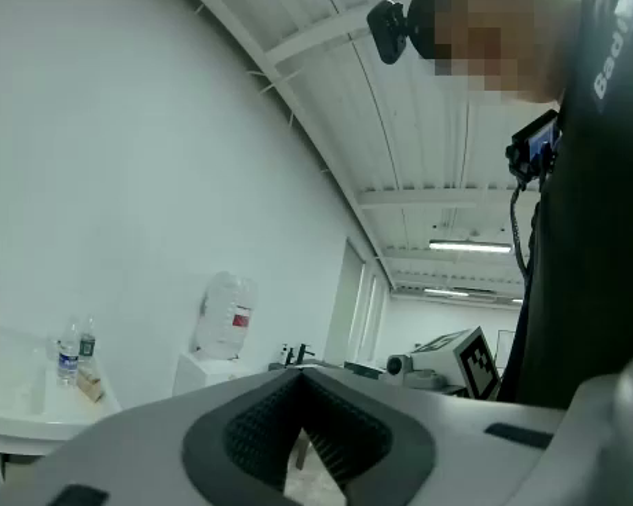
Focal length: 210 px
**Question:** What's the camera depth reading for pixel 363,248? Round it.
**Answer:** 3.4m

**Question:** From where this photo was taken, how far away is pixel 441,311? Round it.
**Answer:** 4.0m

**Question:** How distant is pixel 391,208 from pixel 363,248? Round it.
**Answer:** 0.9m

**Question:** From the camera's point of view, is pixel 419,190 more than 4.3m away? (yes/no)
**Answer:** no

